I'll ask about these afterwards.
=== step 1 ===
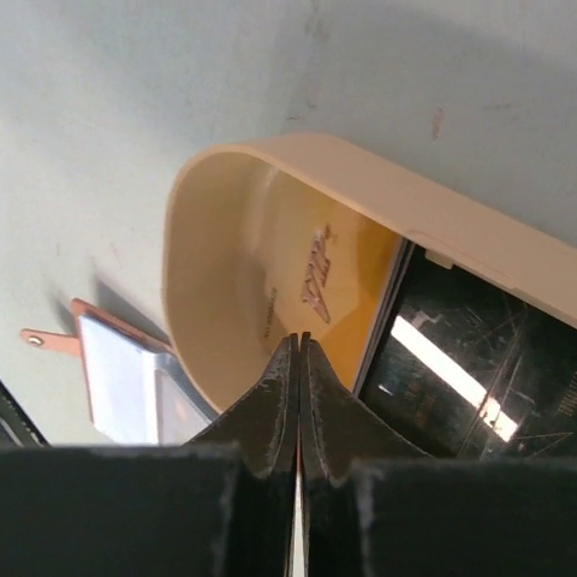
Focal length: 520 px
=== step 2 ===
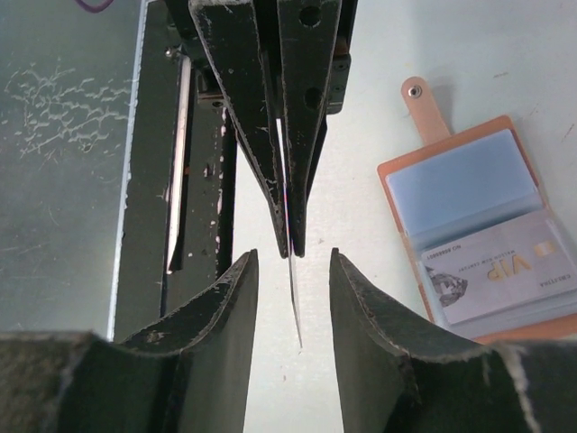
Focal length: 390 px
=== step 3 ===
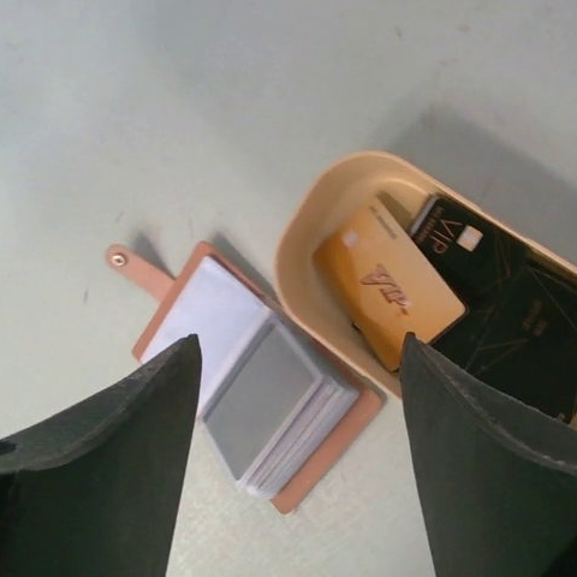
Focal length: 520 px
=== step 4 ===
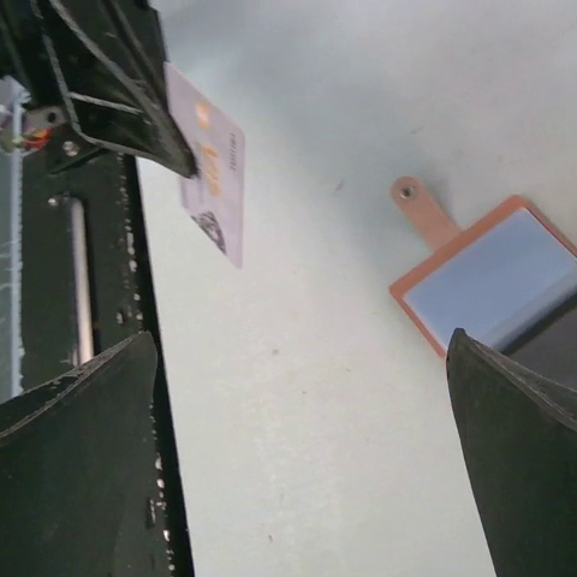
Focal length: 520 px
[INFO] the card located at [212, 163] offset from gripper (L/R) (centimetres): left by 3.8
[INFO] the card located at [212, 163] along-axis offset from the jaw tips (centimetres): 10.3
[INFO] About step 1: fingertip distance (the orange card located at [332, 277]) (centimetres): 3.6
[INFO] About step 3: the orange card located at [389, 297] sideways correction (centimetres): right by 4.8
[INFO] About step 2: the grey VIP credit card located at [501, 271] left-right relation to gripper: right
